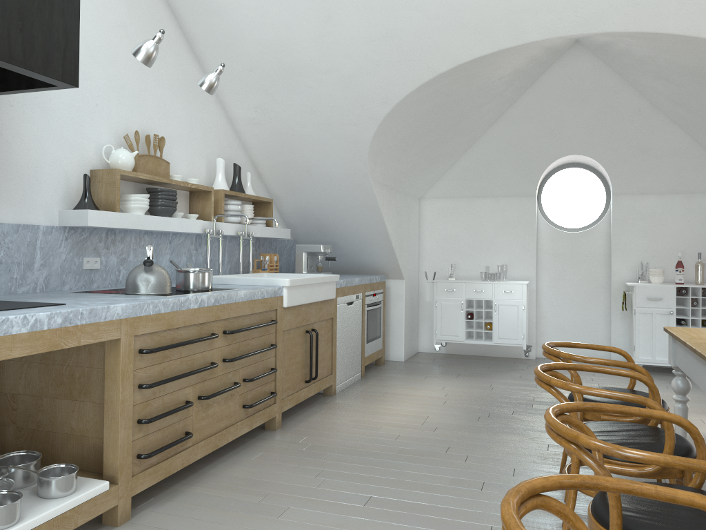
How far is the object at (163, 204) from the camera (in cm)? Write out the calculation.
Endpoints: (149, 203), (177, 204)
Physical span ~ 19.6 cm
Span in the image = sqrt((177 - 149)**2 + (204 - 203)**2) = 28 px
Focal length ~ 610 px
Depth = focal length * physical span / span in the image = 610 * 19.6 / 28 = 427.0 cm
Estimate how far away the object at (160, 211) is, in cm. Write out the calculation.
Endpoints: (147, 210), (175, 212)
Physical span ~ 19.0 cm
Span in the image = sqrt((175 - 147)**2 + (212 - 210)**2) = 28 px
Depth = focal length * physical span / span in the image = 610 * 19.0 / 28 = 413.9 cm
